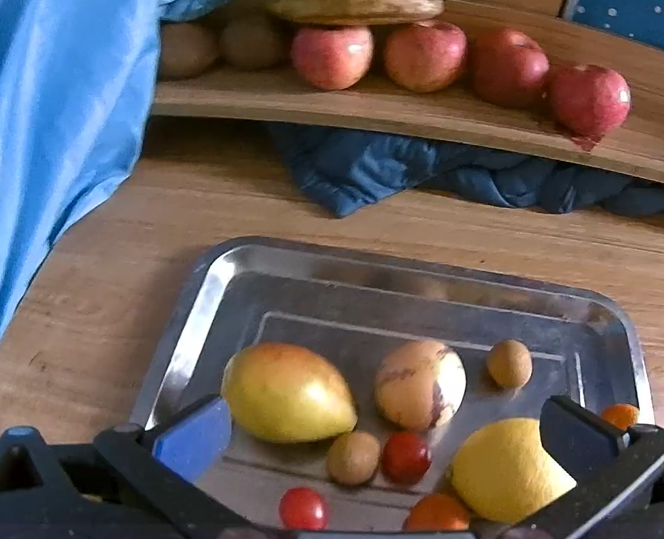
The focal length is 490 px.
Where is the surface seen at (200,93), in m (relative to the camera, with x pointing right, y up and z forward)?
(-0.109, 0.141, 0.359)

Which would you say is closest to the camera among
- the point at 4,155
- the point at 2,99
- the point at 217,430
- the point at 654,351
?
the point at 217,430

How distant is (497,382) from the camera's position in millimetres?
275

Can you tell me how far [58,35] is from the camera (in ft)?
0.89

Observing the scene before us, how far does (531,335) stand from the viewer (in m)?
0.30

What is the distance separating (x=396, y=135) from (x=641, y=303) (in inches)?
9.23

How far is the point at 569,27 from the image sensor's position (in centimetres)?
35.1

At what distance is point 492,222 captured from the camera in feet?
1.21

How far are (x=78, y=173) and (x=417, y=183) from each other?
26.7 centimetres

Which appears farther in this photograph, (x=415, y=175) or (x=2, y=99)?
(x=415, y=175)

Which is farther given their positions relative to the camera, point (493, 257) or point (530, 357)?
point (493, 257)

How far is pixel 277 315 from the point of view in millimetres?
303

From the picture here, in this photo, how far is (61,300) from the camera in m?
0.30

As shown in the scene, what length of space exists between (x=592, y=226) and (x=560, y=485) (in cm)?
26.5

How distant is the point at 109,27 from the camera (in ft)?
0.95

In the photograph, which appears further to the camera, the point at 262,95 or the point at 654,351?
the point at 262,95

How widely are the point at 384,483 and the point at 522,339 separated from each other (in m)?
0.13

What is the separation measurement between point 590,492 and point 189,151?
417 millimetres

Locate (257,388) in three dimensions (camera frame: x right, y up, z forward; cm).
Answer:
(-3.3, -5.2, 20.6)

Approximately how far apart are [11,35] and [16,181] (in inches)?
3.96

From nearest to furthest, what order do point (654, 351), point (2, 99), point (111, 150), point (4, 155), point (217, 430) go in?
point (217, 430) → point (2, 99) → point (4, 155) → point (654, 351) → point (111, 150)

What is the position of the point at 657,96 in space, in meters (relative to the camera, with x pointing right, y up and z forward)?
(0.318, 0.175, 0.371)

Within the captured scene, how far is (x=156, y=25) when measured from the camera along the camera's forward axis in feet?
1.05
